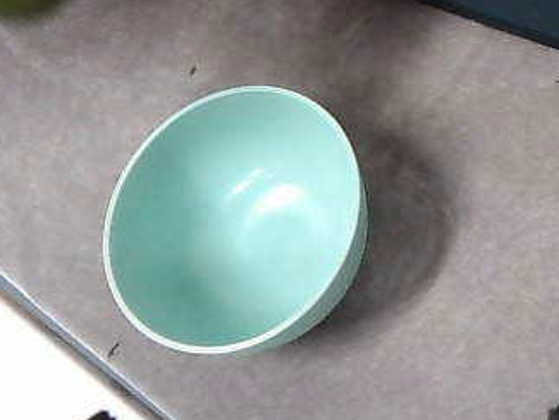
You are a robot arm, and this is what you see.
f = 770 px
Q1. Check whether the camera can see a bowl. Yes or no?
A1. yes

